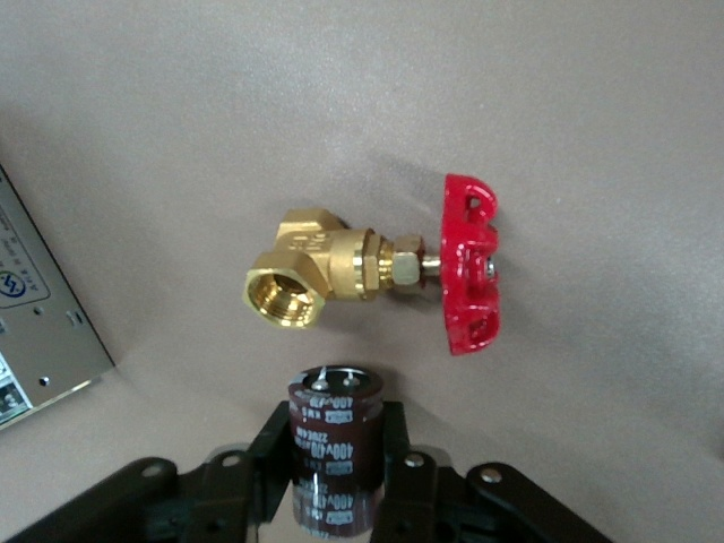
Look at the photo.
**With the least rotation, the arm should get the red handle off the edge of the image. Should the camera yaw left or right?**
left

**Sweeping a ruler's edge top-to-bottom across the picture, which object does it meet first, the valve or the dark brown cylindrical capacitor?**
the valve

